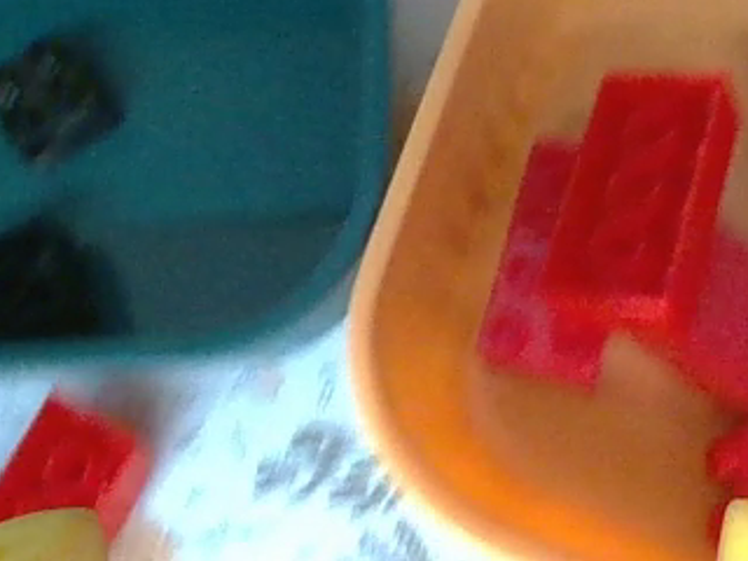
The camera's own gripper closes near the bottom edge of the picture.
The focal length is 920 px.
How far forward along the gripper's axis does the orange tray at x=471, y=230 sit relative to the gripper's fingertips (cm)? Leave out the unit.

15.9

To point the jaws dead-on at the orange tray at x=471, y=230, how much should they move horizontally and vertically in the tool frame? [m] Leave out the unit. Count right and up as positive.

0.019, -0.043

